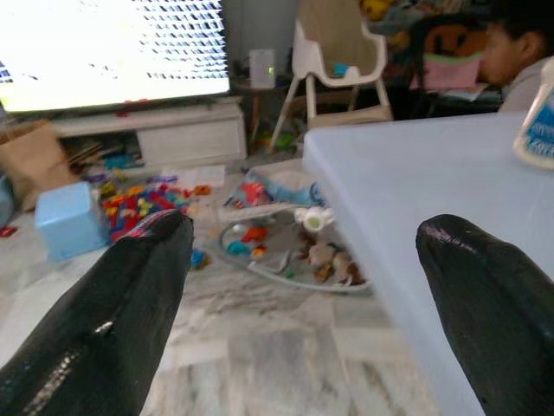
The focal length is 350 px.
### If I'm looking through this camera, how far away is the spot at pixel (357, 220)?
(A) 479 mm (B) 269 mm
(B)

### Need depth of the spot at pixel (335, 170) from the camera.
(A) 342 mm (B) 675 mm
(A)

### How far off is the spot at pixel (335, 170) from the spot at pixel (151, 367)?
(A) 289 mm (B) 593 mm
(A)

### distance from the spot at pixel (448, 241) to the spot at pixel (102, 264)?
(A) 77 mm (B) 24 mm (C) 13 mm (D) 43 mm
(A)

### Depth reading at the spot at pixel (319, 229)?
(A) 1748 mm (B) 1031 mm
(B)

